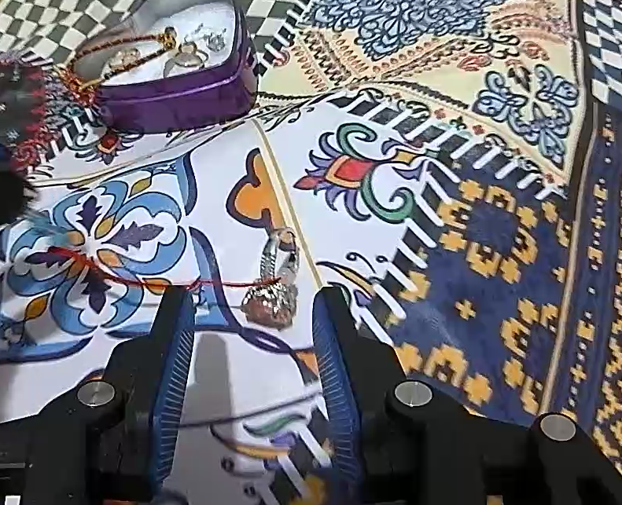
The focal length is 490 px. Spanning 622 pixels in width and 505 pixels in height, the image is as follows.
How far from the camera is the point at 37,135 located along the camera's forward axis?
0.244m

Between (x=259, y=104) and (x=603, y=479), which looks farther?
(x=259, y=104)

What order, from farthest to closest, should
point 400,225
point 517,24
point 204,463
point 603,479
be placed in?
point 517,24 > point 400,225 > point 204,463 > point 603,479

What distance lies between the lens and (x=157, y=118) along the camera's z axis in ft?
0.754

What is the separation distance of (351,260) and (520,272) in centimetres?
6.4

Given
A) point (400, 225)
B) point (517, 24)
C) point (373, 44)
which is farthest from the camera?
point (373, 44)

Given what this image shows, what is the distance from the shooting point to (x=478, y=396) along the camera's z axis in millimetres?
138

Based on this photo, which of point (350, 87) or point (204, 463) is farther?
point (350, 87)

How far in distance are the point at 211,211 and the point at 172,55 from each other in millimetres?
112

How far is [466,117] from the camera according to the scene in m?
0.194

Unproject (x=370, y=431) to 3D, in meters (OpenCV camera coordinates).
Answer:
(0.011, 0.031, 0.081)

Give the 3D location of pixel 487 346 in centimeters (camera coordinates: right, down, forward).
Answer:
(5.7, 3.1, 14.7)

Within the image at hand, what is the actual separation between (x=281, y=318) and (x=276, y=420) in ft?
0.108

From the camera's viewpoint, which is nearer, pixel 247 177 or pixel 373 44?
pixel 247 177

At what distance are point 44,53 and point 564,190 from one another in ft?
1.063

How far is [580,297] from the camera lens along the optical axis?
0.552ft

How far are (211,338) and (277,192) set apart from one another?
5.9 centimetres

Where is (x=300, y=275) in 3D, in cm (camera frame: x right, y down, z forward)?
(-0.3, 0.7, 15.9)

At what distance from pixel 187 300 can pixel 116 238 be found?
6.8 cm

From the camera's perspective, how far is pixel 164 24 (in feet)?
0.828

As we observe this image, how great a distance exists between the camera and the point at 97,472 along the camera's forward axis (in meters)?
0.066

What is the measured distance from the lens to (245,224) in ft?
0.556

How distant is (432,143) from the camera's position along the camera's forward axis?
0.191 meters
